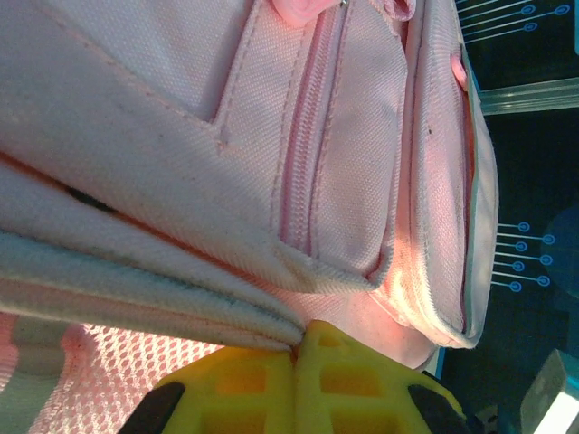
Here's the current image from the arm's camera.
depth reading for the spot at (534, 415) (inches) = 7
depth reading for the spot at (481, 399) (inches) = 24
depth reading for the spot at (551, 232) (inches) = 24
depth reading for the spot at (531, 365) (inches) = 23
depth reading for the spot at (499, 358) (inches) = 24
depth reading for the spot at (501, 154) (inches) = 27
the spot at (244, 351) distance to camera (inches) = 3
